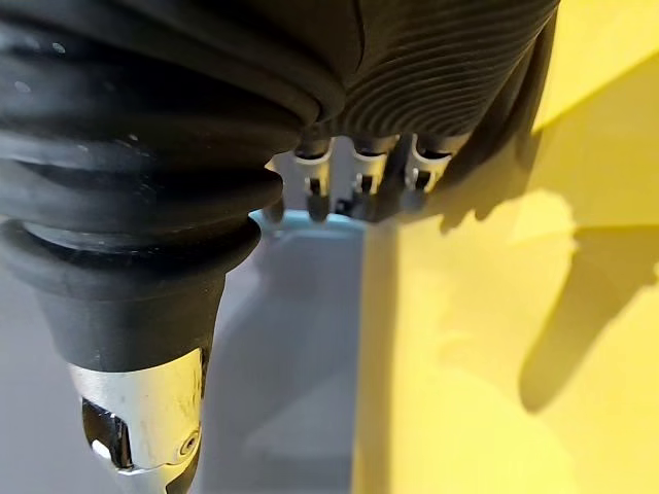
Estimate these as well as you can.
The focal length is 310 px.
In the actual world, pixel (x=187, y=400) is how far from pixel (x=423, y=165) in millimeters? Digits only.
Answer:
114
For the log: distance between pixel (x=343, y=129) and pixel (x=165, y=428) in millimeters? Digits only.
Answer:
92
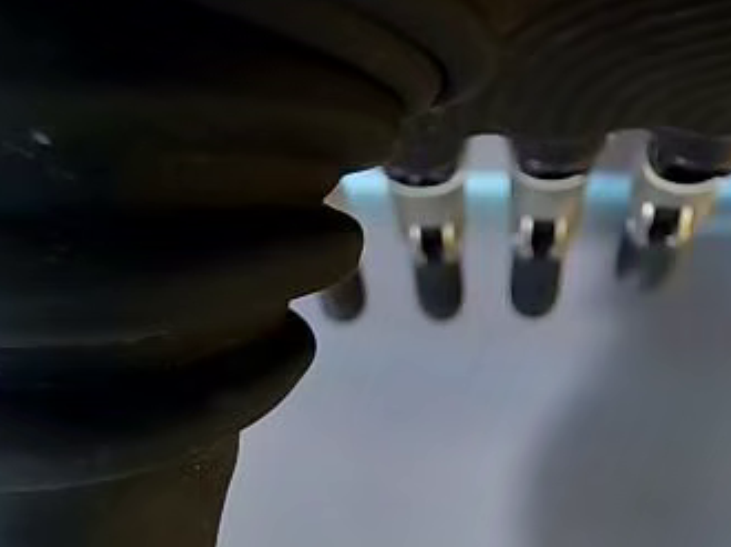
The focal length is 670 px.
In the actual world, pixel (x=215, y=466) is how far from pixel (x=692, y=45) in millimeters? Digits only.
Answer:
77
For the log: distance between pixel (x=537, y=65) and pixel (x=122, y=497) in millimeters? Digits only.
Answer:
69
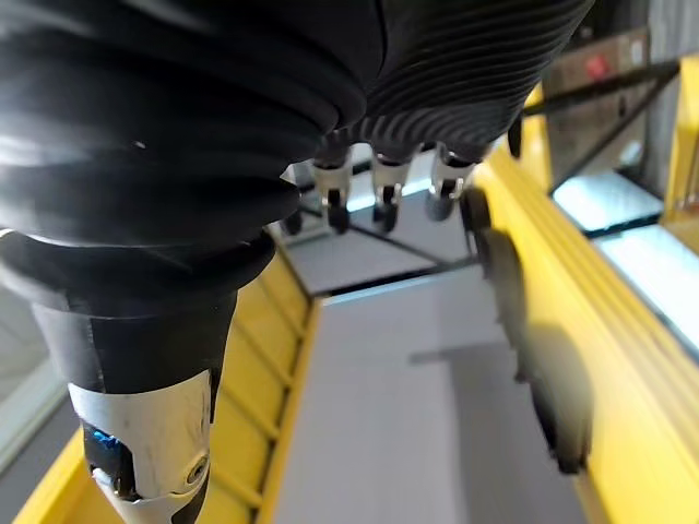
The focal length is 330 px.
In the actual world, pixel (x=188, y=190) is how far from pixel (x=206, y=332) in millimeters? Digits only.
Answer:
28
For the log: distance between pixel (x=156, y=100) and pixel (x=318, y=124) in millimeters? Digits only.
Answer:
32
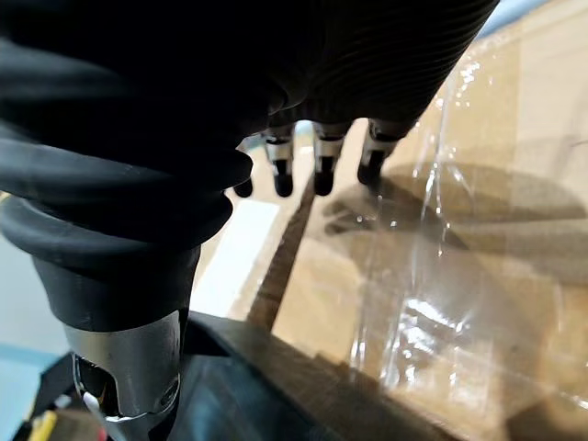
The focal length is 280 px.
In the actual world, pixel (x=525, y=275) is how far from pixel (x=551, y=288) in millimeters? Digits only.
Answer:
8
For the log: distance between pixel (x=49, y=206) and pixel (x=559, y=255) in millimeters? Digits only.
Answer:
144
